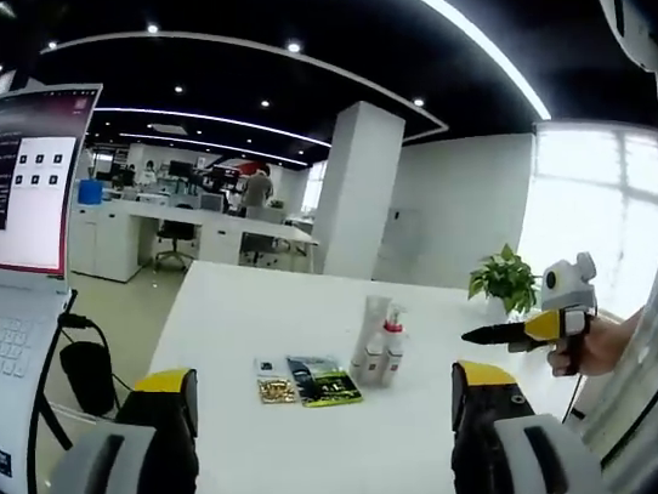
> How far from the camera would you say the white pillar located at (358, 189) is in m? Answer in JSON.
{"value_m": 2.96}
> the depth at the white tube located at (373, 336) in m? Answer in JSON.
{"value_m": 0.46}
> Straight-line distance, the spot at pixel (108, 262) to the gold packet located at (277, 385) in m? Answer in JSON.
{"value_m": 2.46}
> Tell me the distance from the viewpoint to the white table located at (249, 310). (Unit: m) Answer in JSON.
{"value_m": 0.70}
